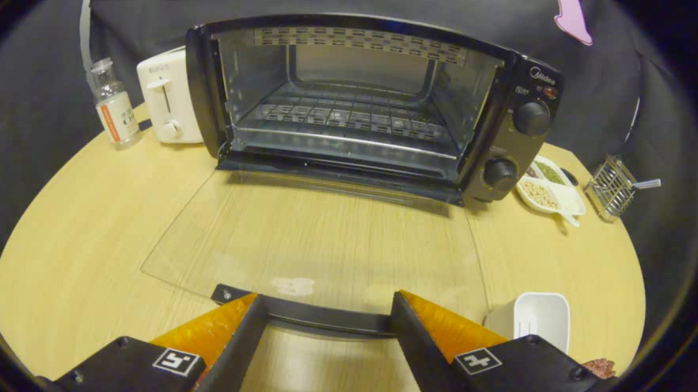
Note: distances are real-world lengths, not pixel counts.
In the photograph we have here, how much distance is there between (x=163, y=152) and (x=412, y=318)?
0.419 meters

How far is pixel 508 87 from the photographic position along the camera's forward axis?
0.557 feet

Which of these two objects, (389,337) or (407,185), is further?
(407,185)

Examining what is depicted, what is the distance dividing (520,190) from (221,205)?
38.6cm

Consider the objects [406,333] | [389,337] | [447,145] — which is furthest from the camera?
[447,145]

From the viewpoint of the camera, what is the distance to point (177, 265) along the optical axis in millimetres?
182

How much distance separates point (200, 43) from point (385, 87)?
1.093 ft

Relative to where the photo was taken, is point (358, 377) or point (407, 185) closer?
point (358, 377)

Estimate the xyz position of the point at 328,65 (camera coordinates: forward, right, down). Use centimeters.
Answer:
(40.3, -3.2, -27.2)

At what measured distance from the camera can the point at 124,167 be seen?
290 millimetres

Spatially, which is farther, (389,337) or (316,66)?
(316,66)

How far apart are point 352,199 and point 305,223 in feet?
0.207

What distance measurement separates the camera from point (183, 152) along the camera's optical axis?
1.059ft

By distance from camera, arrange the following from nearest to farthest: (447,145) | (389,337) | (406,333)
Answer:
(406,333), (389,337), (447,145)

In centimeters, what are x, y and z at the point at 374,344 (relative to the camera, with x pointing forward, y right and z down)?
(15.2, 2.1, 12.1)

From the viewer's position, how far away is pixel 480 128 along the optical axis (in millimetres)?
216

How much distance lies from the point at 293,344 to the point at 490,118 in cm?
27.1

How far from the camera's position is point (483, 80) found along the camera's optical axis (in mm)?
196

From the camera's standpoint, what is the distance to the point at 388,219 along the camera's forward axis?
258 millimetres

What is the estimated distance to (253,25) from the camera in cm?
16.2

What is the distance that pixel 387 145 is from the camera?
0.909 ft

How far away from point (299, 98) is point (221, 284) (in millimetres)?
327

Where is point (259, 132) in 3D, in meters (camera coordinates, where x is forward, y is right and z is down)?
(0.277, -0.104, -0.086)
